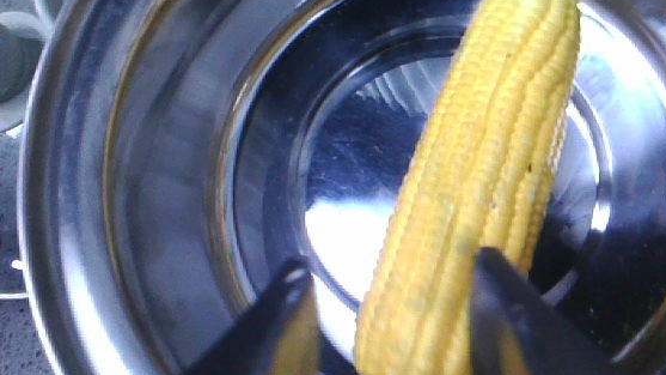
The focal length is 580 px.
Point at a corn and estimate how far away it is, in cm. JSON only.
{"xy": [476, 186], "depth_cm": 16.5}
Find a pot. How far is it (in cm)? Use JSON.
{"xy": [240, 76], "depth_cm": 23.3}
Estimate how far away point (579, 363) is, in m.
0.08
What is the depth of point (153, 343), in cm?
16.9
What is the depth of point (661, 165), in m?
0.21
